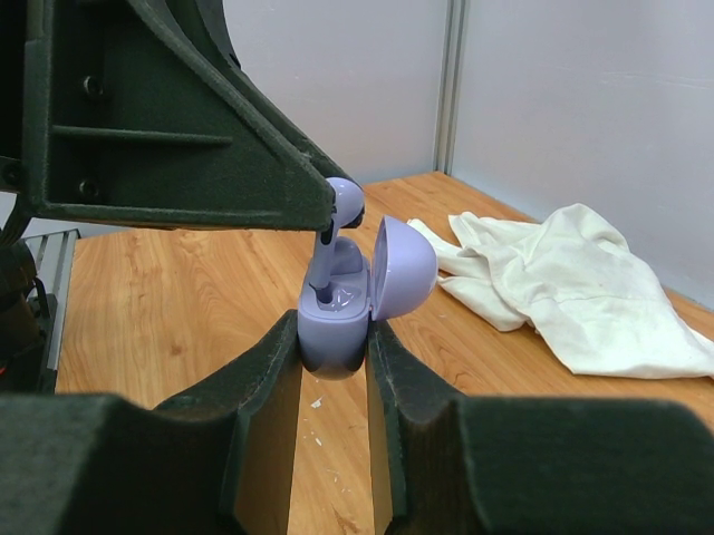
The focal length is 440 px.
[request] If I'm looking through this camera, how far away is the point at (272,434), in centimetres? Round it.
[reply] 8cm
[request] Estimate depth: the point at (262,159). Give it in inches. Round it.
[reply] 5in
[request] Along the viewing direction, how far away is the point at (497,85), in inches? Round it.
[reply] 31in
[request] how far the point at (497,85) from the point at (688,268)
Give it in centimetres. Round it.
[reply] 44cm
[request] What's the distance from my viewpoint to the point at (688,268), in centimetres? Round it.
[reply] 56cm
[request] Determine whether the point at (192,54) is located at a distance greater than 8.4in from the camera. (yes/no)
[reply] No
